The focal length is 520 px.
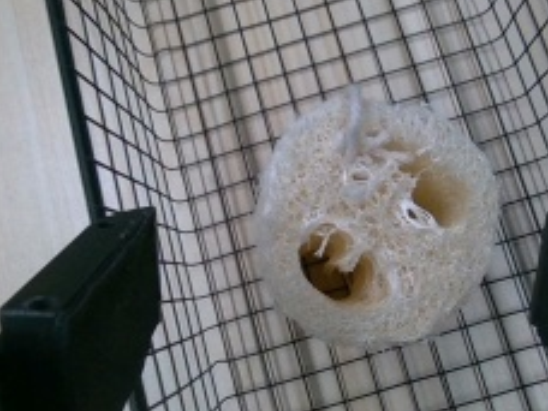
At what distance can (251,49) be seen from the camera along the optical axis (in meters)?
0.22

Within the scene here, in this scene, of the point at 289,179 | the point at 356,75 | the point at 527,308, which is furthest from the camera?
the point at 356,75

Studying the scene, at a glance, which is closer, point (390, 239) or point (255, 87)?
point (390, 239)

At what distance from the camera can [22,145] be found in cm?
22.8

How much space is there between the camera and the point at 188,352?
0.21 metres

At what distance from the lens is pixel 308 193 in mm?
122

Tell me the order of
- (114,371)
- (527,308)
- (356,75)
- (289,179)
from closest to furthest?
1. (114,371)
2. (289,179)
3. (527,308)
4. (356,75)

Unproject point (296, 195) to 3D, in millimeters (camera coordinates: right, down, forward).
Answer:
(5, -2, 122)

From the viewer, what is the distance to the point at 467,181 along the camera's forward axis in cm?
12.1

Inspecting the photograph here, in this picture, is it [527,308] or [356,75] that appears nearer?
[527,308]

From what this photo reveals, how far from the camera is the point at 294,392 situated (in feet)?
0.66

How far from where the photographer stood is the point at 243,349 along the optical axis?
0.20 m

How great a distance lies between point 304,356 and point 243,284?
3.6 centimetres

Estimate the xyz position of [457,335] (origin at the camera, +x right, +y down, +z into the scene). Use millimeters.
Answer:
(70, 49, 195)

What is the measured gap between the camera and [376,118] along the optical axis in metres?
0.12

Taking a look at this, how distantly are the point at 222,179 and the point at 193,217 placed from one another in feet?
0.06

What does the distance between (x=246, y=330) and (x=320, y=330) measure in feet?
0.28

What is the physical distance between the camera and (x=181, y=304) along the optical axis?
0.21 meters

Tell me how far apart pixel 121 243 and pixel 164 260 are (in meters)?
0.13

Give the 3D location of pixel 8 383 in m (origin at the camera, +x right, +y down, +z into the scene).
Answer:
(-0.033, 0.022, 0.067)

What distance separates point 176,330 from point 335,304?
103mm

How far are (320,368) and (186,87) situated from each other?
127 mm
